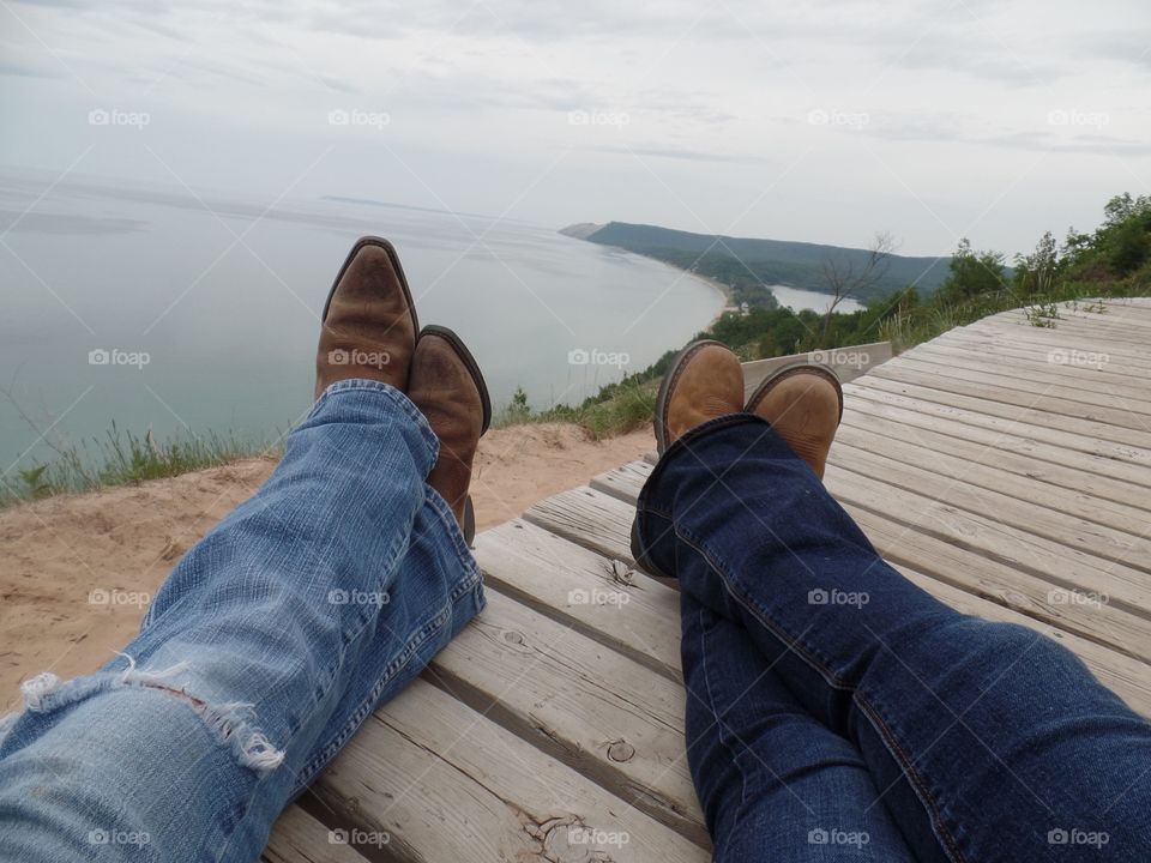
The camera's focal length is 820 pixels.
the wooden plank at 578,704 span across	6.1 inches
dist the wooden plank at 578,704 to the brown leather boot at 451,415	13.0 inches
